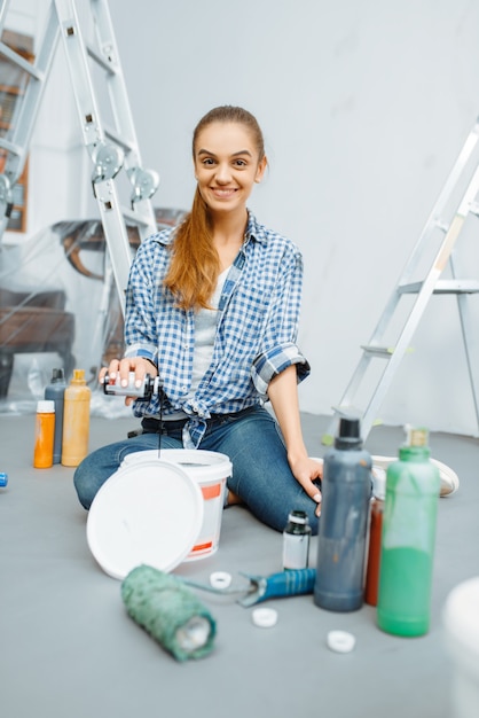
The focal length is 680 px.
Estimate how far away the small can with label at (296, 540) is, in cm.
105.6
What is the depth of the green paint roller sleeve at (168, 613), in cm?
81.5
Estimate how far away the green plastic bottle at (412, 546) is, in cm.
84.5
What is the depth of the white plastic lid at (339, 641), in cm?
84.8
